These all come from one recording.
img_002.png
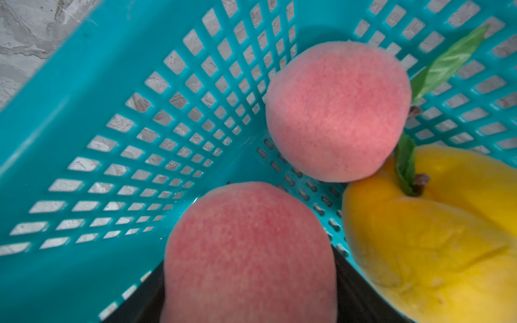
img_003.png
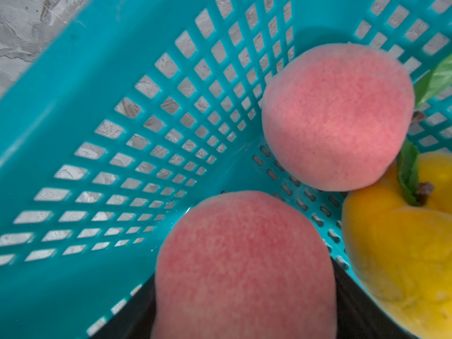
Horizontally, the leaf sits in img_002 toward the right.
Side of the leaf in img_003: right.
